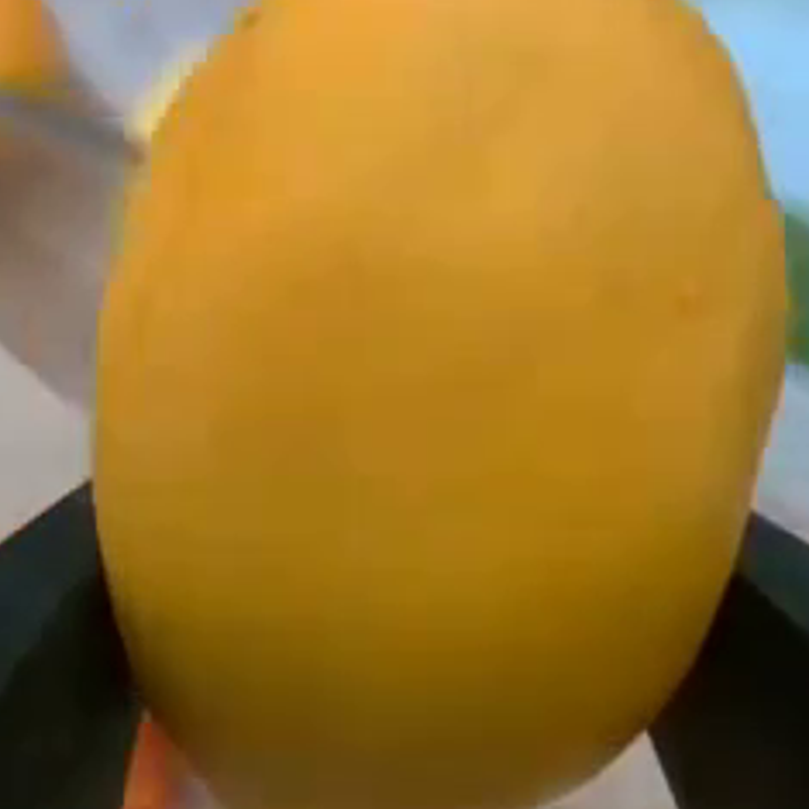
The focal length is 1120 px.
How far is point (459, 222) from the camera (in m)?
0.068
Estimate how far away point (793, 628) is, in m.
0.073
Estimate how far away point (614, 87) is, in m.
0.073
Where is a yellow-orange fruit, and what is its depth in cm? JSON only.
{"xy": [435, 376], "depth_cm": 6.9}
